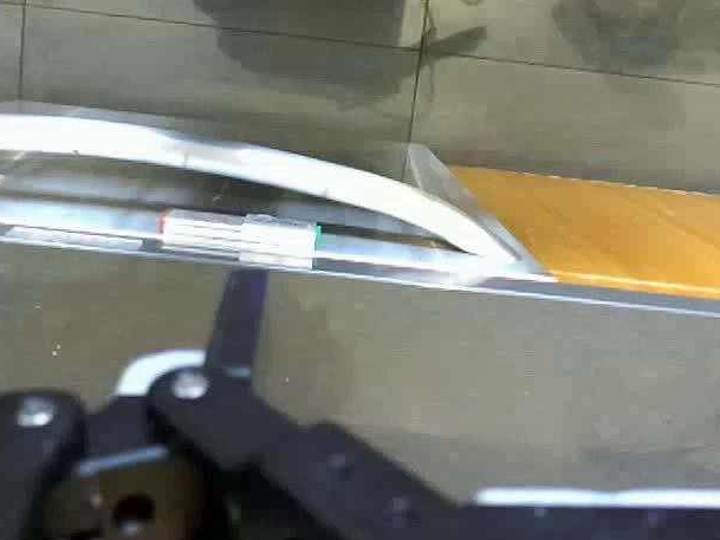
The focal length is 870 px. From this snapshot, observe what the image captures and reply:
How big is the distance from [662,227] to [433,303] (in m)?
0.525

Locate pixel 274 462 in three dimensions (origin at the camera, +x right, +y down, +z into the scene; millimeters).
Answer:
(-9, 20, 93)

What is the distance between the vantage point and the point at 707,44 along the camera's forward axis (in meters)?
1.260

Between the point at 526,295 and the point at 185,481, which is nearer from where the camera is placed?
the point at 185,481

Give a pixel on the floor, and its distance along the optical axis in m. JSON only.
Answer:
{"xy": [322, 17], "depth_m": 1.229}

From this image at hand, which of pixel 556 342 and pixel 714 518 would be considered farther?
pixel 556 342

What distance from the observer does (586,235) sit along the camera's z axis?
33.62 inches

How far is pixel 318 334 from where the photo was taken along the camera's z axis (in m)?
0.520

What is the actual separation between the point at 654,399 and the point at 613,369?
33 mm

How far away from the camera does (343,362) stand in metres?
0.525

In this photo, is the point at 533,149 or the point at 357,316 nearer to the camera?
the point at 357,316

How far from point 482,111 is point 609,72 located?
19.3 centimetres

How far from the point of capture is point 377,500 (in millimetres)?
88

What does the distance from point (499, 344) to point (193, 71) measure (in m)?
0.860

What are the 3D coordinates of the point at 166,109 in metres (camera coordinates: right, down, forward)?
(-0.285, -0.237, 1.258)

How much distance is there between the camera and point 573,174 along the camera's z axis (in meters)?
1.294

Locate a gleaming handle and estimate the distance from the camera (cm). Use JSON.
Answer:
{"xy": [108, 137], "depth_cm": 59.1}

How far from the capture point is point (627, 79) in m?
1.269

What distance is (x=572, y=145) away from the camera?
1291 mm
